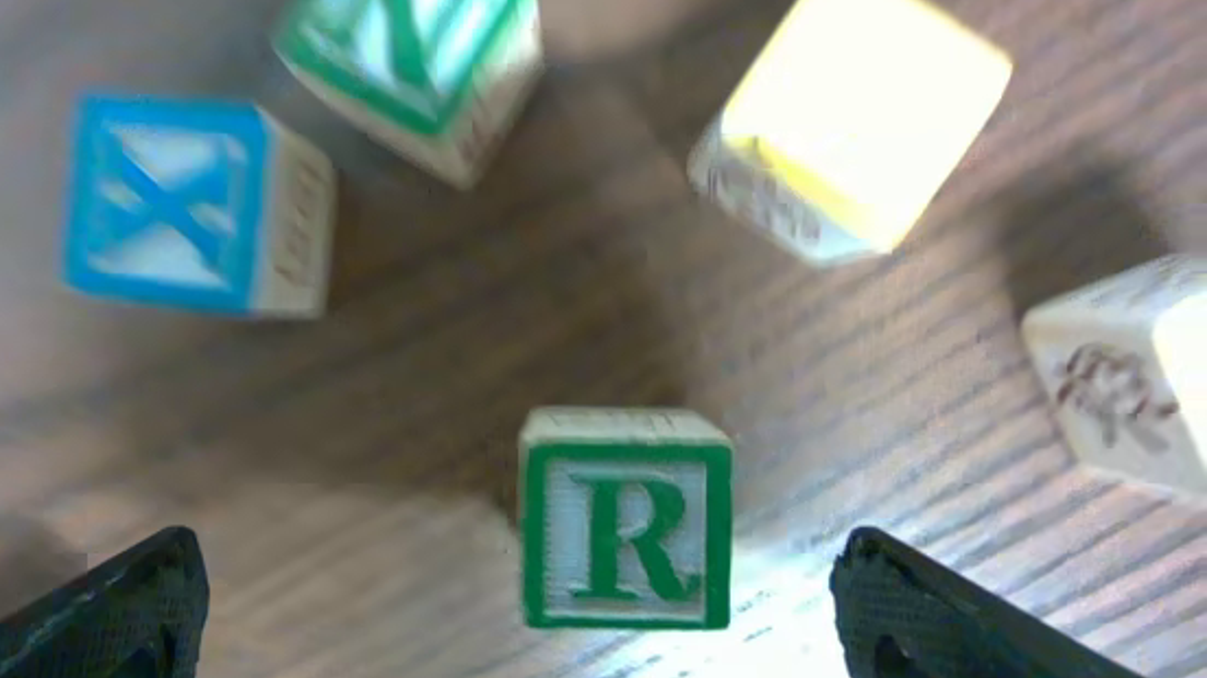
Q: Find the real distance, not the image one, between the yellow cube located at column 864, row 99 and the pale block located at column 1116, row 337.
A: ~5.3 cm.
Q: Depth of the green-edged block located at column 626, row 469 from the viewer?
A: ~10.0 cm.
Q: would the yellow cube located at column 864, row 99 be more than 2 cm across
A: Yep.
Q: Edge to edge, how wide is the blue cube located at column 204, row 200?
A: ~4.2 cm.
